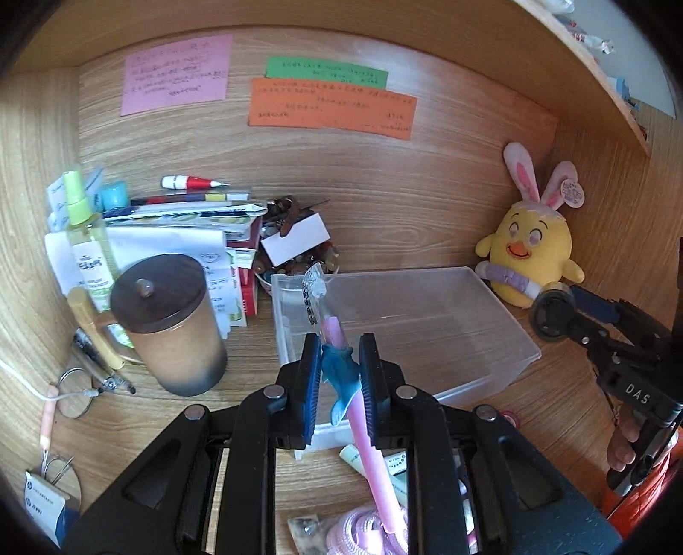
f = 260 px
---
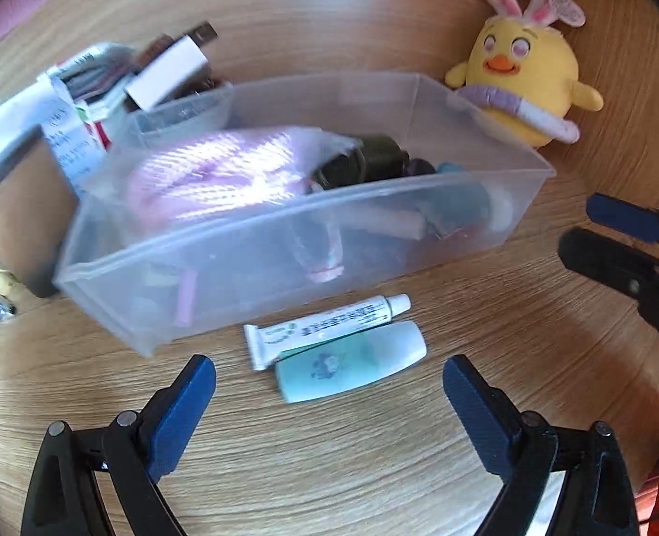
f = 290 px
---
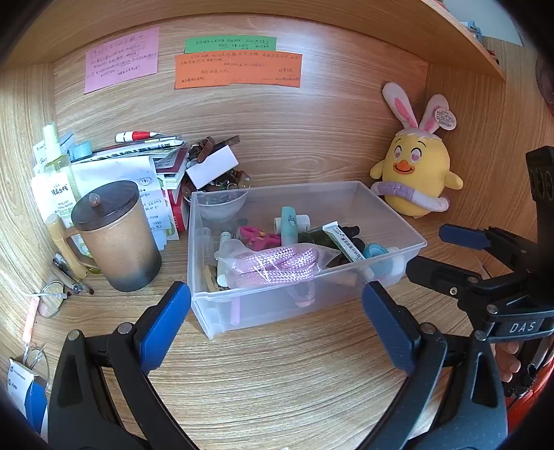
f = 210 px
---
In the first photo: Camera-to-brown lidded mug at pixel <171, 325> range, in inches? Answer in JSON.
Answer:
{"value_in": 6.1}
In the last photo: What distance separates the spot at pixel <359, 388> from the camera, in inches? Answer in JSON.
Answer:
{"value_in": 5.7}
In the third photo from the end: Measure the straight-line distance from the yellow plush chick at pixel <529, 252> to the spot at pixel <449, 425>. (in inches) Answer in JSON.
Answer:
{"value_in": 14.9}
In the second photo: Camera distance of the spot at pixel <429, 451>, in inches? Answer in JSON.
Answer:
{"value_in": 4.3}
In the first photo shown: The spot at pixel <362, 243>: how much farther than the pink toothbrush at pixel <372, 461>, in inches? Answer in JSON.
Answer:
{"value_in": 11.7}
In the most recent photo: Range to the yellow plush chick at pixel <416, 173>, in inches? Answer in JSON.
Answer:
{"value_in": 12.5}
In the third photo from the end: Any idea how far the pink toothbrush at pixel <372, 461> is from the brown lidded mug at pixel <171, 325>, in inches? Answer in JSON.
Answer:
{"value_in": 6.0}
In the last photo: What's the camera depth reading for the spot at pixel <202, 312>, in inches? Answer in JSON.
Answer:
{"value_in": 6.0}
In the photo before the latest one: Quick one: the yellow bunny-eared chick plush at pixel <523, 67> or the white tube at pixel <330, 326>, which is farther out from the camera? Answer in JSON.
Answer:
{"value": "yellow bunny-eared chick plush"}
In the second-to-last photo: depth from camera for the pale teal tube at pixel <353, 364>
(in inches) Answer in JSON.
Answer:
{"value_in": 4.9}
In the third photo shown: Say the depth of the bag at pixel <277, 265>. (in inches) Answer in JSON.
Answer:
{"value_in": 5.7}
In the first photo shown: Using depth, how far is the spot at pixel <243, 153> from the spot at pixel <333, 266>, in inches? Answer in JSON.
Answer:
{"value_in": 7.1}
